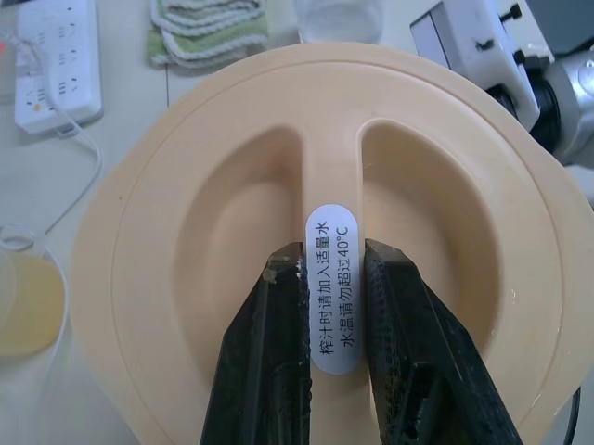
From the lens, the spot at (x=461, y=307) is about 109 mm away.
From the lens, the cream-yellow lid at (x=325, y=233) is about 94 mm away.
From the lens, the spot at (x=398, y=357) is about 64 mm away.
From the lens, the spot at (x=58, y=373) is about 314 mm away.
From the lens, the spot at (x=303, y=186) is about 101 mm away.
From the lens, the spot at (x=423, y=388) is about 62 mm away.
